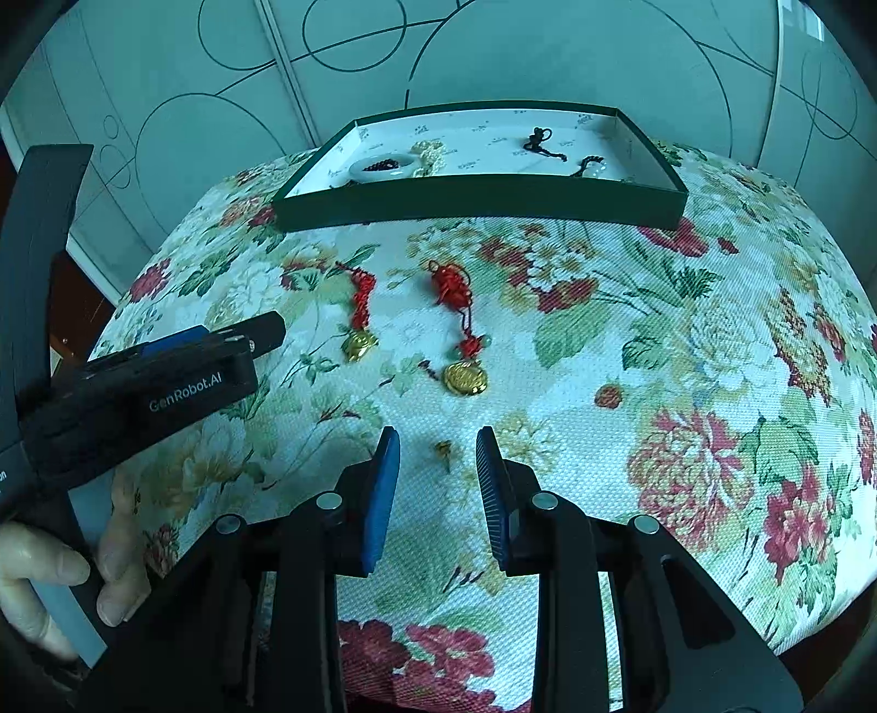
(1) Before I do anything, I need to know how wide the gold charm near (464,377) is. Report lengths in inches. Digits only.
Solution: 0.8
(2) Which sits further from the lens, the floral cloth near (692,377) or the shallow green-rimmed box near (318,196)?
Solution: shallow green-rimmed box
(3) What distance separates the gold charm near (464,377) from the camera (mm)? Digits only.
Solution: 155
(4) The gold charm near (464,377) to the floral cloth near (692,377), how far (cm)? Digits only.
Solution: 11.9
